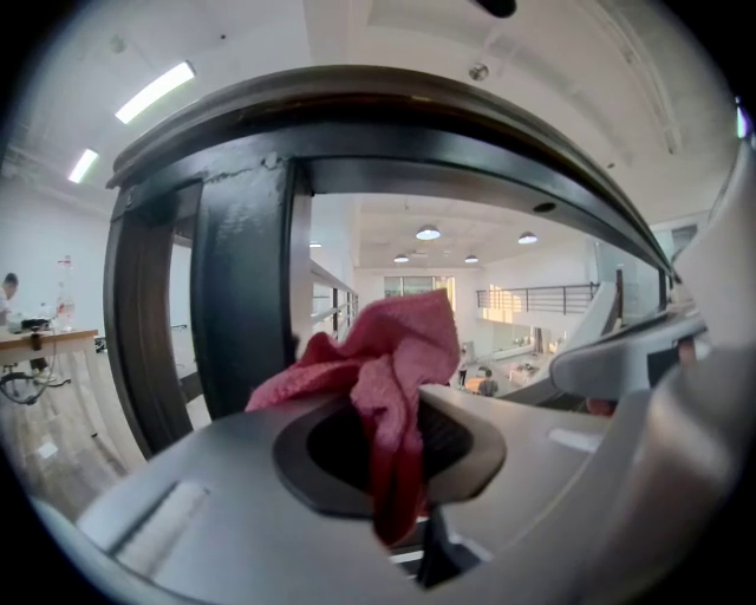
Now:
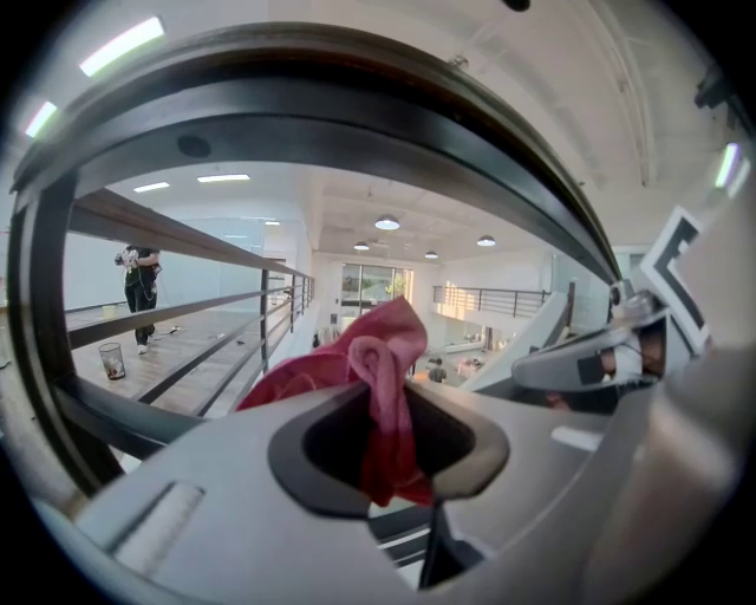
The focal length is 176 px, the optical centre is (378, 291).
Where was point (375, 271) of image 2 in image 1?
[414, 281]
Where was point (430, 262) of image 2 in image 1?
[471, 267]
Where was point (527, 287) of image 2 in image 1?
[574, 281]
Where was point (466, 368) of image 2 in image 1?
[518, 373]
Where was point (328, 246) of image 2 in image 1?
[369, 261]
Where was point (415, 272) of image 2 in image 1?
[456, 278]
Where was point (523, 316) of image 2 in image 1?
[574, 312]
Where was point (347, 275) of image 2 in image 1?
[388, 289]
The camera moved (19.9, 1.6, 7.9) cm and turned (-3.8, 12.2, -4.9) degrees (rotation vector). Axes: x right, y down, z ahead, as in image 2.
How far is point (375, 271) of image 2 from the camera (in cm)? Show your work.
Same point in image 1: (414, 281)
Lens distortion: small
Corrected for the turn = (414, 281) rotated by (3.8, -12.2, 4.9) degrees = (377, 271)
Parallax in x = 377 − 375 = 2 px, too small to triangulate
Estimated depth ≈ 778.2 cm
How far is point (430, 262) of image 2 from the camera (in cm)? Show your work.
Same point in image 1: (471, 267)
Lens distortion: small
Corrected for the turn = (471, 267) rotated by (3.8, -12.2, 4.9) degrees = (430, 263)
Parallax in y = 263 − 262 = 1 px, too small to triangulate
Estimated depth ≈ 832.2 cm
